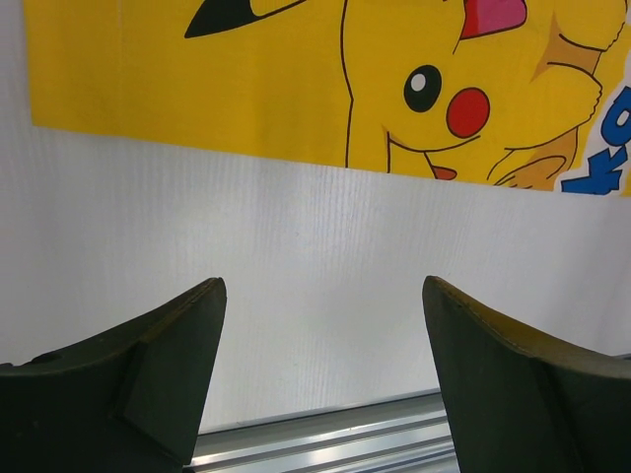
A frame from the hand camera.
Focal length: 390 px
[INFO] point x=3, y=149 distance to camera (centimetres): 19.8
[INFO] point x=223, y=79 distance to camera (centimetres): 21.8
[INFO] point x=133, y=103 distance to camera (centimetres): 20.8
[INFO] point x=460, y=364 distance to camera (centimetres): 10.8
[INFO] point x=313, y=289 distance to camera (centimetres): 29.1
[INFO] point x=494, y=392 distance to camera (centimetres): 8.6
